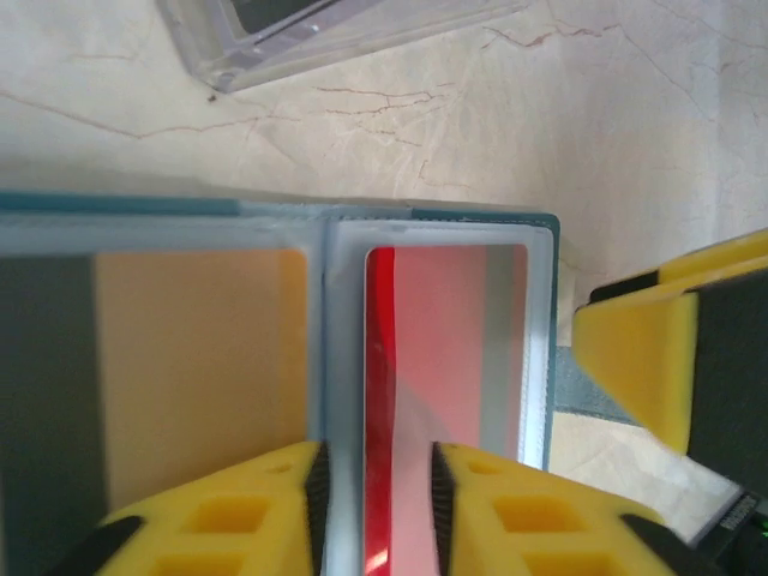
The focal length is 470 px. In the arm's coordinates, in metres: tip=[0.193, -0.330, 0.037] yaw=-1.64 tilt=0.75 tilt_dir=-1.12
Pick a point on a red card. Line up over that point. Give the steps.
Red card: at (382, 360)
Where the gripper would land: (355, 452)
Gap right in the image ≈ 0.007 m
Gap up in the image ≈ 0.019 m
Image right, in the arm's axes = (cos(yaw), sin(yaw)) = (cos(-1.64), sin(-1.64)) = (-0.069, -0.998)
Image up, in the arm's axes = (-sin(yaw), cos(yaw)) = (0.998, -0.069)
Move = gap right × image right + gap up × image up = 0.007 × (-0.069, -0.998) + 0.019 × (0.998, -0.069) = (0.018, -0.008) m
Target = tip + move = (0.193, -0.330) + (0.018, -0.008) = (0.211, -0.338) m
Distance to move = √(0.018² + (-0.008)²) = 0.01970 m
Already lined up (within 0.02 m)? 0.01970 < 0.02, so yes
